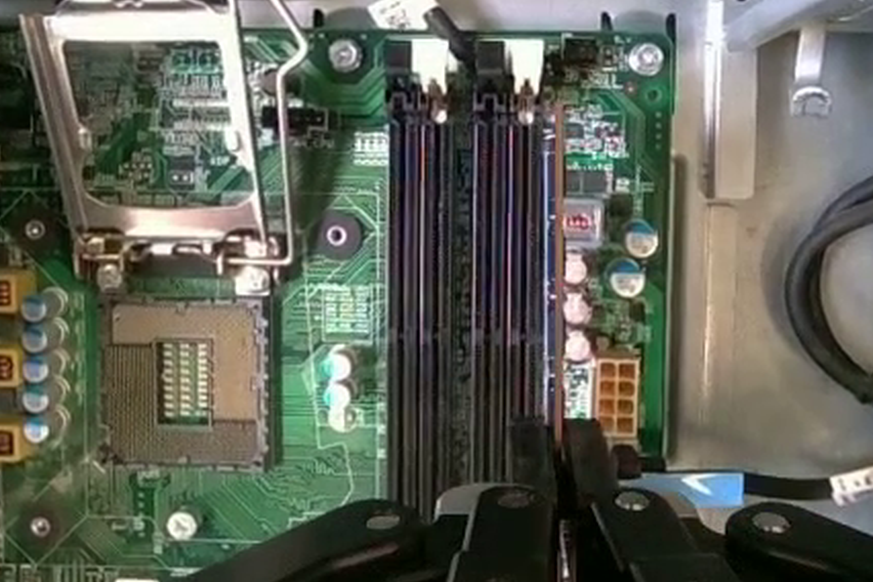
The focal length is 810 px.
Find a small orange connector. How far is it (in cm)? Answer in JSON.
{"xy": [617, 386], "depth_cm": 18.6}
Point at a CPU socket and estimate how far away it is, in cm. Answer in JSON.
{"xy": [187, 378], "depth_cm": 19.7}
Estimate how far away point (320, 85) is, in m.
0.19
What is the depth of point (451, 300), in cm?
19.1
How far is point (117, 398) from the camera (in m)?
0.20
